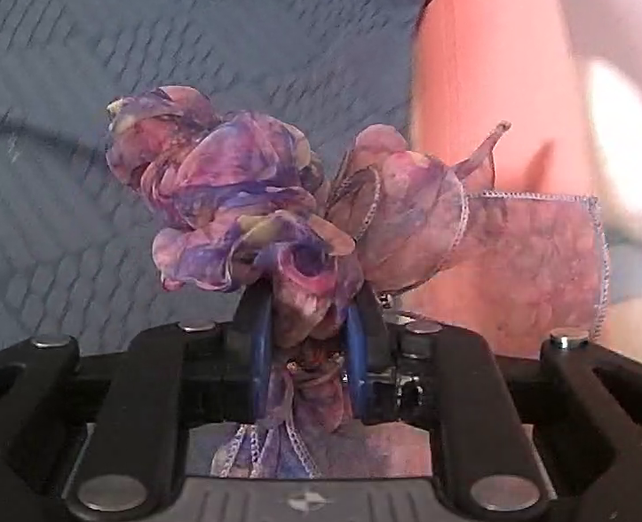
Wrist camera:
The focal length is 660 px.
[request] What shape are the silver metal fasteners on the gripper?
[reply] They are round.
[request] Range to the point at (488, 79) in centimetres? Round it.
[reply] 39 centimeters
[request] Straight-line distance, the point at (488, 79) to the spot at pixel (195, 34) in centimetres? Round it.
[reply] 18 centimeters
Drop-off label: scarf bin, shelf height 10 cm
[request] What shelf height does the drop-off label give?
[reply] 10 cm
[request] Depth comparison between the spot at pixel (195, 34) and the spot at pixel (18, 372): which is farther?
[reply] The spot at pixel (195, 34)
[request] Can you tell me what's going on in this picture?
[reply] A black gripper with blue pads is pinching a bunched-up, sheer purple and pink cloth above a grey-blue textured surface.
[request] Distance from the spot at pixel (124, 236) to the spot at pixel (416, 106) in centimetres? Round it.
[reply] 21 centimeters
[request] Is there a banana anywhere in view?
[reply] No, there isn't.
